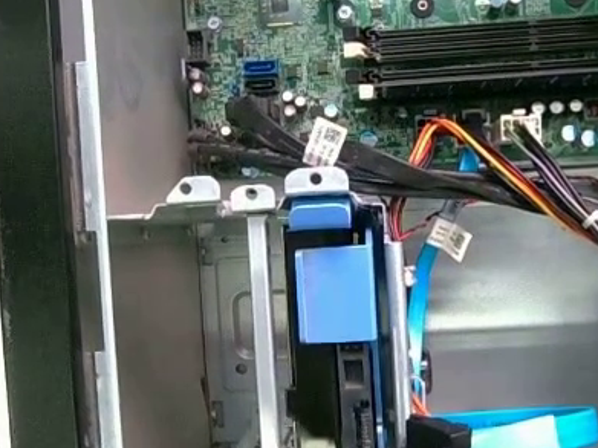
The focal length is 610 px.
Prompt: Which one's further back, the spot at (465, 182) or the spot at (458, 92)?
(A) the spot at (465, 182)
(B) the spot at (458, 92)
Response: B

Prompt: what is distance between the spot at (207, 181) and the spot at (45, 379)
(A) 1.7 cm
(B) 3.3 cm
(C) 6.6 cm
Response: C

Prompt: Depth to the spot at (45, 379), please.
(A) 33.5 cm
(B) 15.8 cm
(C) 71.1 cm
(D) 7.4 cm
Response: B

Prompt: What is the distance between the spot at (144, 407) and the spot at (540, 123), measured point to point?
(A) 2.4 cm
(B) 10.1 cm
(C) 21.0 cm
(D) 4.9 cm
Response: C

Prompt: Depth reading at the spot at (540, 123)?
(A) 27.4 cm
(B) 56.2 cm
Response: A

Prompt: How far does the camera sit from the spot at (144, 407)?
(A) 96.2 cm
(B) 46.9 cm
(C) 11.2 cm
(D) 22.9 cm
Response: D

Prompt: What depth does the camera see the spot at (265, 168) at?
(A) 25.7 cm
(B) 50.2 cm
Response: A

